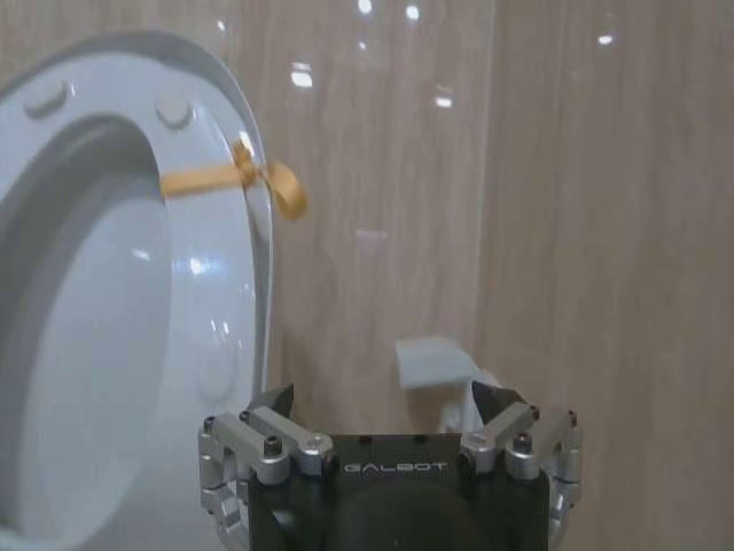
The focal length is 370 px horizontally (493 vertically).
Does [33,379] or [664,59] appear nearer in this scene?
[664,59]

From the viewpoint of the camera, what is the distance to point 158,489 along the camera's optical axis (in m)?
0.283

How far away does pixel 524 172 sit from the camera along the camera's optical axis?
497mm

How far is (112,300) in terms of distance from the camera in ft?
1.262

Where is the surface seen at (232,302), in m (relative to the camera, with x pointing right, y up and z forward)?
(-0.120, -0.013, 0.317)

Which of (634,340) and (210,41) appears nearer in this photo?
(634,340)

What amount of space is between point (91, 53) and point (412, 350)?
494 mm

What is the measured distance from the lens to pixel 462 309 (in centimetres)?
64.5

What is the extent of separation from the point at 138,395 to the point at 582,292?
44.6 centimetres

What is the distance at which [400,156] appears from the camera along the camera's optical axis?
0.659 m

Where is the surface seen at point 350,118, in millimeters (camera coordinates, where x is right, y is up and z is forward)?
(-38, 219, 661)

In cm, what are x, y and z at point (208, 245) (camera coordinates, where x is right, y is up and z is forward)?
(-15.0, 2.6, 33.8)

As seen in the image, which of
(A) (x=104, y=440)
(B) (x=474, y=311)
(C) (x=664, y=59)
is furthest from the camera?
(B) (x=474, y=311)

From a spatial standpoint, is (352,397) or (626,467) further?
(352,397)

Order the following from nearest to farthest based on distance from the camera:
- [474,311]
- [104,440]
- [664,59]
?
[664,59] → [104,440] → [474,311]

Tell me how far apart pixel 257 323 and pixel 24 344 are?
0.867ft

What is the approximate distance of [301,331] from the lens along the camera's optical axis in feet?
2.129

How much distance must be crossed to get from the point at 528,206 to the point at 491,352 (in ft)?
0.596

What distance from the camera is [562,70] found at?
0.415 meters

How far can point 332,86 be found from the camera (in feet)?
2.168

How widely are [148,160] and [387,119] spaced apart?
39.7 cm

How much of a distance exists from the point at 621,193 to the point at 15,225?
1.862 ft

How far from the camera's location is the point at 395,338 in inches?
25.44
